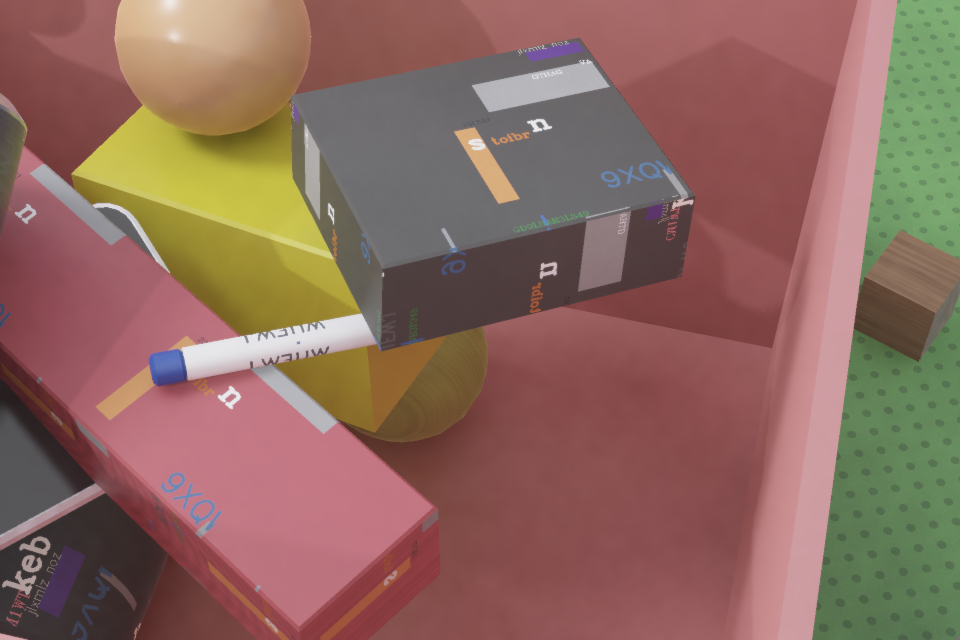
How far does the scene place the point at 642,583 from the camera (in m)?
0.61

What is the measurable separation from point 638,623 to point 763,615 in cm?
19.4

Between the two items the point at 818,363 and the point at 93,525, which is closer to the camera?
the point at 818,363

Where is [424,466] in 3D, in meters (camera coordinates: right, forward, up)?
(-0.019, 0.641, -0.051)

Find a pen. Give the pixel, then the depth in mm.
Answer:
(259, 349), 471 mm

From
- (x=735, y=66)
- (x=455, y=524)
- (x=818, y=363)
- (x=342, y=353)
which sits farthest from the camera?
(x=455, y=524)

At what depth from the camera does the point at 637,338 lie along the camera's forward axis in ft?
2.23

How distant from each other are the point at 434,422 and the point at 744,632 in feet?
0.56

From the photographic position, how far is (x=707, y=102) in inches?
23.47

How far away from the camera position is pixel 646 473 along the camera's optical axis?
2.107 feet

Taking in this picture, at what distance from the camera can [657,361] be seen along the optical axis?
674 mm

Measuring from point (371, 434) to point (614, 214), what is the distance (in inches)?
7.37

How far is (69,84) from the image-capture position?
0.66 metres

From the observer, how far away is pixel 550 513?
0.63 metres

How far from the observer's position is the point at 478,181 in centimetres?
47.3

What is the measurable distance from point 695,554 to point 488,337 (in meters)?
0.12

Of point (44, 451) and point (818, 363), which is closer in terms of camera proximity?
point (818, 363)

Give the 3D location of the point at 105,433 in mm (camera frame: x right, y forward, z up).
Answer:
(-94, 464, -28)
